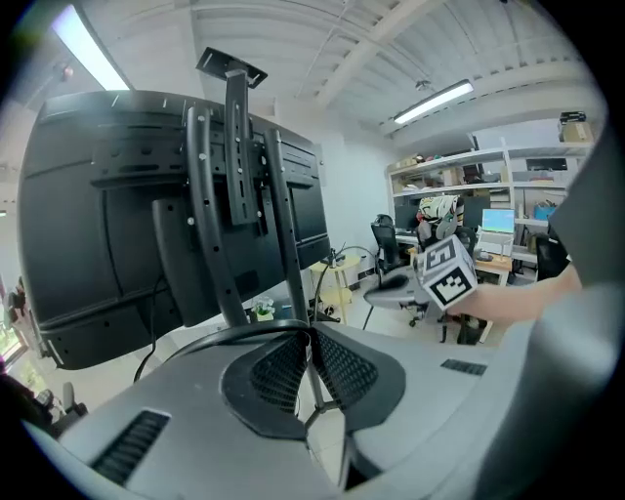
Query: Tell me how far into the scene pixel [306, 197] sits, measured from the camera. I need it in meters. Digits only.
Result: 0.703
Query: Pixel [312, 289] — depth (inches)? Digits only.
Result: 74.9
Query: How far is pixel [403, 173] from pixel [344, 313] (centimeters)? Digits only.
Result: 277.8
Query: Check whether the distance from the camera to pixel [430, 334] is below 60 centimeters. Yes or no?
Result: No.
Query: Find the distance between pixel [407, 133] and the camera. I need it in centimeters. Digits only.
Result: 241.0
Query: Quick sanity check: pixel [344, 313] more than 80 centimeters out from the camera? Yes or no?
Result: Yes.
